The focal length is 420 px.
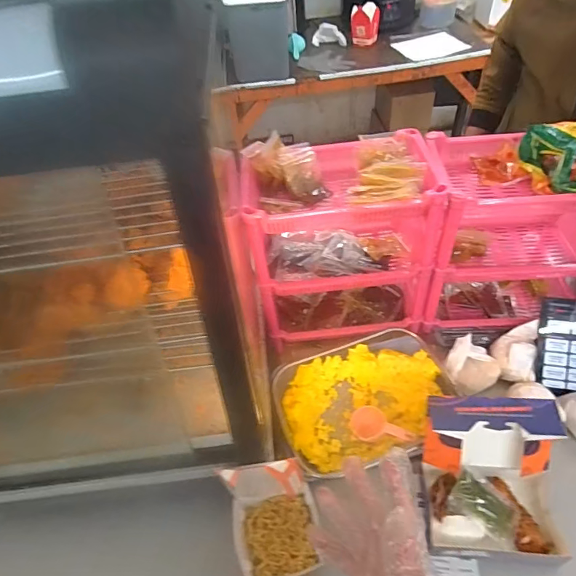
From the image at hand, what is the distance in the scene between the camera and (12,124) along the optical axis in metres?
1.00

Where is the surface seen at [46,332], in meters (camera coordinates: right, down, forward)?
(-0.324, 0.060, 0.570)

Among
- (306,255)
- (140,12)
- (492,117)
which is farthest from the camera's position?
(492,117)

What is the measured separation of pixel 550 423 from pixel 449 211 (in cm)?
32.4

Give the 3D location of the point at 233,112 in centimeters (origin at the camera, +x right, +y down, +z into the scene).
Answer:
(-25.4, -81.3, 196.5)

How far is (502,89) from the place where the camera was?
111.8 cm

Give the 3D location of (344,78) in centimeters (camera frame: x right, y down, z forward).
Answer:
(26.0, -96.5, 195.9)

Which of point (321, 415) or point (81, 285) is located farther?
point (321, 415)

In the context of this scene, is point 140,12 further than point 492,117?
No

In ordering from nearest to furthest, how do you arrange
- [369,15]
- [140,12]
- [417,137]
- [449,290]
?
[140,12], [417,137], [449,290], [369,15]

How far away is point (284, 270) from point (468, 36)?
207.7 cm

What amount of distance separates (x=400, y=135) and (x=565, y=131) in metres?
0.24

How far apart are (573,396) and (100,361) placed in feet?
2.57

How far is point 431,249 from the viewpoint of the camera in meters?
0.68

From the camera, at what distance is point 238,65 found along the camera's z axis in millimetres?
1874

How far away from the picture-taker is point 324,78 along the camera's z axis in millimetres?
1921

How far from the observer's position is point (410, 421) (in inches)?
28.35

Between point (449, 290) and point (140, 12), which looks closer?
point (140, 12)

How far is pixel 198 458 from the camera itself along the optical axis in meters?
0.60

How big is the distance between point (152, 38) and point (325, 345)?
647 millimetres

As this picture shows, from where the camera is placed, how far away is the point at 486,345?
798mm

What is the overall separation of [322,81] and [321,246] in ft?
4.60

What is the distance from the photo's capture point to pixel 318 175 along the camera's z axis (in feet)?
2.34
